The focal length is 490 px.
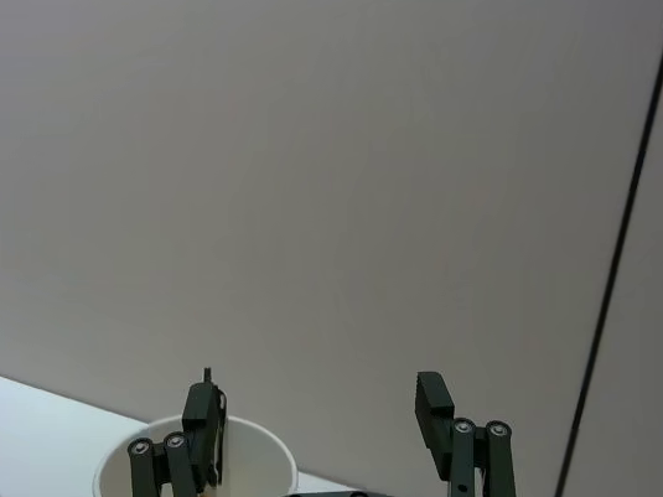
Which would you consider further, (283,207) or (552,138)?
(283,207)

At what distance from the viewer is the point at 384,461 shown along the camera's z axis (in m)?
0.364

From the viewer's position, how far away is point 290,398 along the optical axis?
0.380 meters

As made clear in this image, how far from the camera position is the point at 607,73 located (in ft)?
0.896

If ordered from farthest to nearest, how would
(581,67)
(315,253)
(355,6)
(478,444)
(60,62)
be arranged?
1. (60,62)
2. (315,253)
3. (355,6)
4. (581,67)
5. (478,444)

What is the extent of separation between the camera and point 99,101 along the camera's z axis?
380 mm

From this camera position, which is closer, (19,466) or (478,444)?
(478,444)

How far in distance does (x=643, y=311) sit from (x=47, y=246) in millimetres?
461

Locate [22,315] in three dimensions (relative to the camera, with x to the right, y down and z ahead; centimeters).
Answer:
(-30.0, 6.5, 45.5)

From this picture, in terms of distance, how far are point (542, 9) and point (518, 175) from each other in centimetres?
9.2

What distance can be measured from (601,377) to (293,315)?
204 mm

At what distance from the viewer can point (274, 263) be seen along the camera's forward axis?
36.1cm

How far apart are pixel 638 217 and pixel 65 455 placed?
0.441 meters

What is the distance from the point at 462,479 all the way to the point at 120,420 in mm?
395

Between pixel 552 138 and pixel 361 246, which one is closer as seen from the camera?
pixel 552 138

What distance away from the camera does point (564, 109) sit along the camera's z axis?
283mm

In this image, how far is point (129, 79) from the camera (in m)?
0.367

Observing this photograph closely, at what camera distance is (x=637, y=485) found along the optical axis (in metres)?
0.310

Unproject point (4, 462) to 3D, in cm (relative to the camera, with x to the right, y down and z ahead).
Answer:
(-25.6, 16.8, 36.4)

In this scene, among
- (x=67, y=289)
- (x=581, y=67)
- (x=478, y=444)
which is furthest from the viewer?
(x=67, y=289)

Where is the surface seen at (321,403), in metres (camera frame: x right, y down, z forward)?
(-0.008, 0.118, 0.372)

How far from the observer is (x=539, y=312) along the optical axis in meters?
0.308

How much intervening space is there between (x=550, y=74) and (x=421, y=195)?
0.098 metres
